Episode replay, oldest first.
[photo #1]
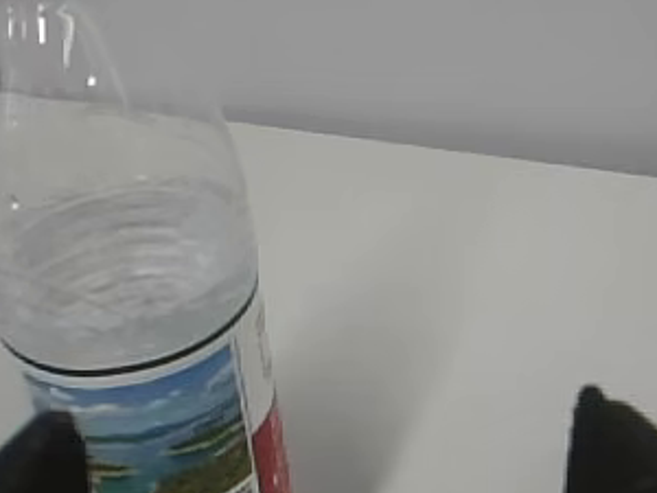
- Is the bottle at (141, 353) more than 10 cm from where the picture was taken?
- yes
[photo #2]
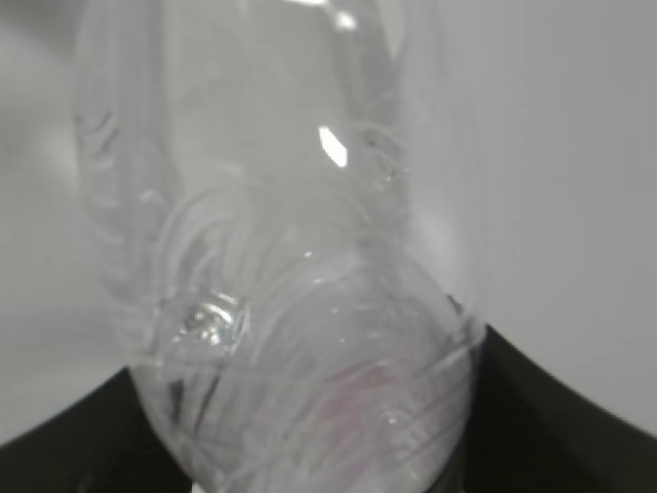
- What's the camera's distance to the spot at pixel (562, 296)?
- 28.5 cm
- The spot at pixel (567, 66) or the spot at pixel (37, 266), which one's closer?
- the spot at pixel (37, 266)
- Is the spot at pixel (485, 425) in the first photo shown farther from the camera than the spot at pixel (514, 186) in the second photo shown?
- yes
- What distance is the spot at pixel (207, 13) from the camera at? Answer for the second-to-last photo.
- 55.0 cm
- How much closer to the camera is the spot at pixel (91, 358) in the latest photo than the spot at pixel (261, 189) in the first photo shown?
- 27.4 cm
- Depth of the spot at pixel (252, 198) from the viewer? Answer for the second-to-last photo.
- 50.5 cm
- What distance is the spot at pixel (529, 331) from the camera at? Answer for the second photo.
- 28.9 cm
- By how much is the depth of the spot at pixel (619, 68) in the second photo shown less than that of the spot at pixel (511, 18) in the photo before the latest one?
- 20.2 cm
